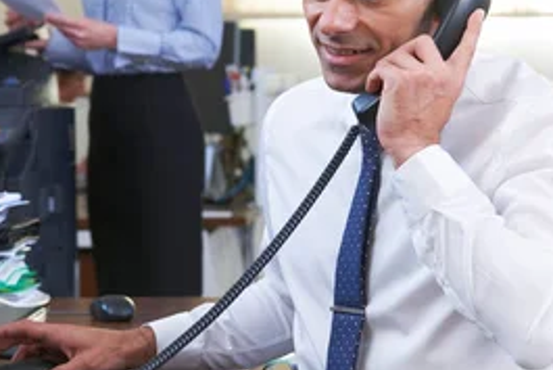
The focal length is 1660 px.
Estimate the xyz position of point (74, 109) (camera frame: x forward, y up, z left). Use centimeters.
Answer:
(364, 17, 45)

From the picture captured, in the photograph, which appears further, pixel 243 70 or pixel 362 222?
pixel 243 70

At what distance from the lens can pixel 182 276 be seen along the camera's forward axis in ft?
12.4

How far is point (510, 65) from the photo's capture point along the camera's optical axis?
1.89m

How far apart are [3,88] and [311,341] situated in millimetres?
1576

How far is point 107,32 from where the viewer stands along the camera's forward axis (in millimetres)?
3708

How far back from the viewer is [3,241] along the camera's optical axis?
7.90 ft

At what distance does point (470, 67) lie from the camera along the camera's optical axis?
1893mm

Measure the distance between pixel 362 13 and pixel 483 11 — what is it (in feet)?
0.47

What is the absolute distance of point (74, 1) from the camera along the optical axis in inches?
319

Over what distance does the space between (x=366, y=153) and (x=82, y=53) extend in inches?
82.6

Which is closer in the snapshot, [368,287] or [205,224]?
[368,287]

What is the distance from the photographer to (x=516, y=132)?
5.99 ft

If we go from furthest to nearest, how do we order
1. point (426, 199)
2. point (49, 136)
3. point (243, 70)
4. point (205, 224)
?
point (243, 70) → point (205, 224) → point (49, 136) → point (426, 199)

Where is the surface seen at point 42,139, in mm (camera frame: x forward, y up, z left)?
(3417, 95, 482)

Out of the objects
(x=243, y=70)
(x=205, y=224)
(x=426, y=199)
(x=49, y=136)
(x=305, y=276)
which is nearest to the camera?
(x=426, y=199)

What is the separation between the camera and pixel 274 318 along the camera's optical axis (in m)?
2.11

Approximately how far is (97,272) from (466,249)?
2.22 meters

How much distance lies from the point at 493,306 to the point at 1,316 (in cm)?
87

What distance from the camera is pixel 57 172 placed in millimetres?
3508

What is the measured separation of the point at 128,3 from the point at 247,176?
170cm

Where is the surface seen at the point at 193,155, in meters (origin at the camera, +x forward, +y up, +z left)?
(3.82, 0.07, 0.19)
